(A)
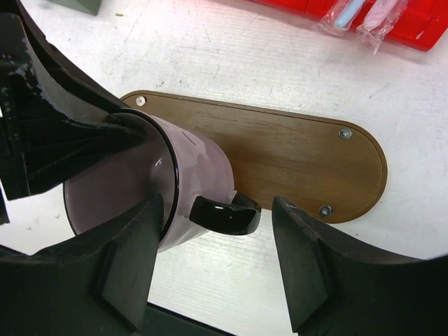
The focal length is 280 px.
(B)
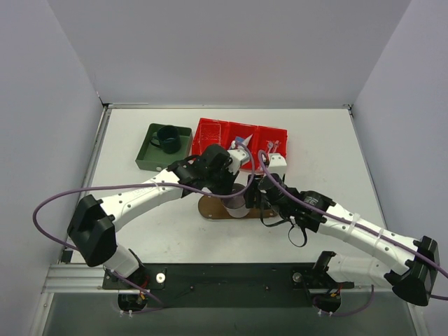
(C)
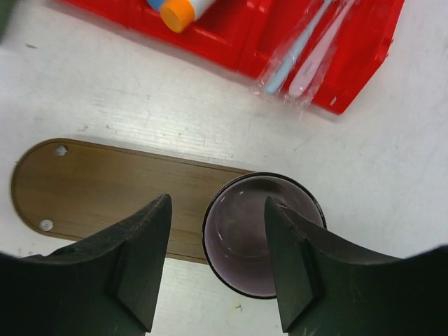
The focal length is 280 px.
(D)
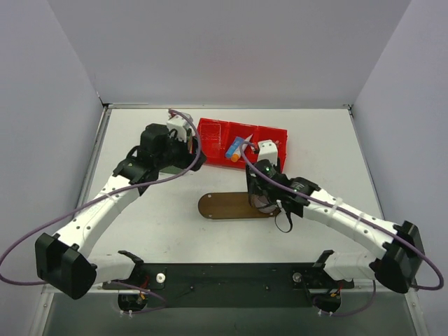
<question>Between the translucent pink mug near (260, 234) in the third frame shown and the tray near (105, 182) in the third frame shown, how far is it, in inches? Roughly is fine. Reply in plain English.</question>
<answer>Straight line: 6 inches.</answer>
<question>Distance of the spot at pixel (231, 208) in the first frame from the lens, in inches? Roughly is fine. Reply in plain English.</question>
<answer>Approximately 5 inches.</answer>
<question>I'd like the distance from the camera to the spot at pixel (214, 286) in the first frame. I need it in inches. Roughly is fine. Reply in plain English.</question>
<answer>Depth: 12 inches.</answer>
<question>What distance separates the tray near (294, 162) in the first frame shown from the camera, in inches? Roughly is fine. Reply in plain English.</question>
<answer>Close to 11 inches.</answer>
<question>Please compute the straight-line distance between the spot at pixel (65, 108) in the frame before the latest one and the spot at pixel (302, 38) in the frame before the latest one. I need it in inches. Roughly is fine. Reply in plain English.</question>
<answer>Roughly 10 inches.</answer>
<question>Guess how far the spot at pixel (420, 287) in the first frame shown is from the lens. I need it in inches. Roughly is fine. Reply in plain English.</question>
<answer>The depth is 2 inches.</answer>
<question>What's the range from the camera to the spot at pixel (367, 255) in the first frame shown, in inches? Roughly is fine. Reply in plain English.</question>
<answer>The camera is 3 inches from the spot at pixel (367, 255) in the first frame shown.</answer>
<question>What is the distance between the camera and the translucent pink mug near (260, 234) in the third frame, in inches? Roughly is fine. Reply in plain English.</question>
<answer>About 11 inches.</answer>
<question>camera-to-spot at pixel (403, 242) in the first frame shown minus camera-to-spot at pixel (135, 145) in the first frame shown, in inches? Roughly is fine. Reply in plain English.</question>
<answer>About 3 inches further away.</answer>
